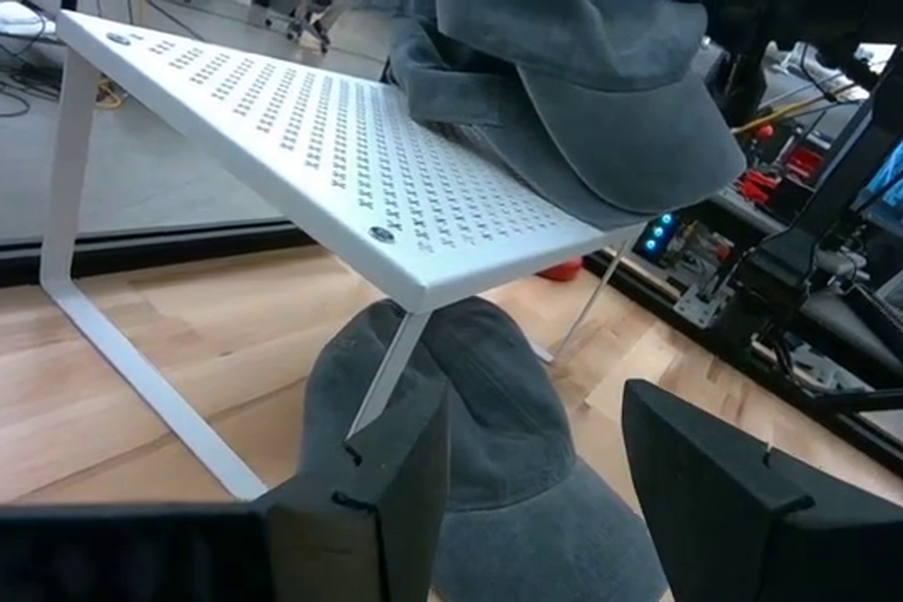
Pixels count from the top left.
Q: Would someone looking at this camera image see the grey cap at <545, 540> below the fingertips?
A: Yes.
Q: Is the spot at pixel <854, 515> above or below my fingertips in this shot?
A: Below.
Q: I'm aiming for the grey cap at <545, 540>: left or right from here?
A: Right.
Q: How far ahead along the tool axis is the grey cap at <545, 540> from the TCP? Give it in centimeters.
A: 10.7 cm.
